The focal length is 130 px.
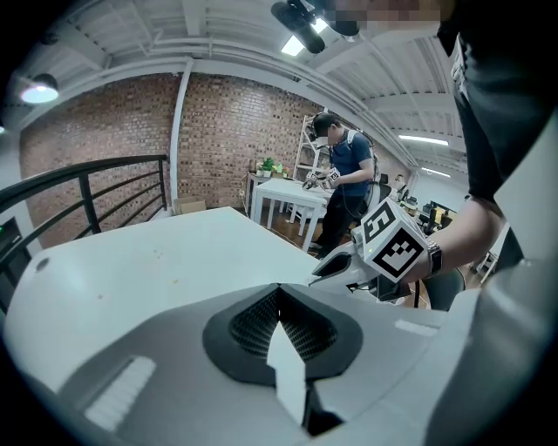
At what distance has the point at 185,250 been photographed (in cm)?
26.7

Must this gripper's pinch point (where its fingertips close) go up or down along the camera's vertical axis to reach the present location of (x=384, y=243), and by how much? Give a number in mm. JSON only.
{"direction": "up", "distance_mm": 28}

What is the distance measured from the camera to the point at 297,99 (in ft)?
6.261

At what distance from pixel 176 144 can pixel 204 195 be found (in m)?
0.936

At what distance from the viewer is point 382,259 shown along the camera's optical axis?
5.26 inches

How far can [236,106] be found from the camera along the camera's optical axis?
165.0 centimetres

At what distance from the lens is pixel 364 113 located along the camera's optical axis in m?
2.128

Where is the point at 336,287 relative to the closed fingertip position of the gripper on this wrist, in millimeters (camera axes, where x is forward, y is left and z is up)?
(77, -80, -53)

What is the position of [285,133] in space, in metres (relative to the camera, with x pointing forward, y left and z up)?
(2.141, -0.093, 1.596)

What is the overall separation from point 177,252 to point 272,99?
264.3 centimetres

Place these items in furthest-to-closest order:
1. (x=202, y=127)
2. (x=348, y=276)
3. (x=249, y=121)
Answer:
(x=249, y=121) > (x=202, y=127) > (x=348, y=276)

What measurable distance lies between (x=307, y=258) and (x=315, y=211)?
0.787 m

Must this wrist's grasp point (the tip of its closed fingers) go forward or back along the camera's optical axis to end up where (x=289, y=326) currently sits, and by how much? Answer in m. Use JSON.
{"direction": "back", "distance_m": 0.024}

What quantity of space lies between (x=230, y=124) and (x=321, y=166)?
68.14 inches

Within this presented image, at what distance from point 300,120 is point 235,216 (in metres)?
2.550

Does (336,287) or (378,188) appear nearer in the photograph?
(336,287)

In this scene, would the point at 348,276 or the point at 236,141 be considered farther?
the point at 236,141

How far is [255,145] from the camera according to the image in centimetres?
205.3

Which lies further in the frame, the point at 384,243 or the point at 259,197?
the point at 259,197

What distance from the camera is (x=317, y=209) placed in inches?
41.55

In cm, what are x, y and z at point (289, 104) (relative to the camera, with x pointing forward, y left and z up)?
(190.6, -17.0, 211.1)

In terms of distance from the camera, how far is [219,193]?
7.107 feet

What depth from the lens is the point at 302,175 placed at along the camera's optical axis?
2606 mm

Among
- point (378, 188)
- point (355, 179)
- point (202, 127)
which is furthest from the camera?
point (202, 127)

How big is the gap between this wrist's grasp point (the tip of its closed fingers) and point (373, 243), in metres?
0.114

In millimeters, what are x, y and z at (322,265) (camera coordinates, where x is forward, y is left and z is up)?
(244, -82, -86)

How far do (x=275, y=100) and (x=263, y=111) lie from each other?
0.307 metres
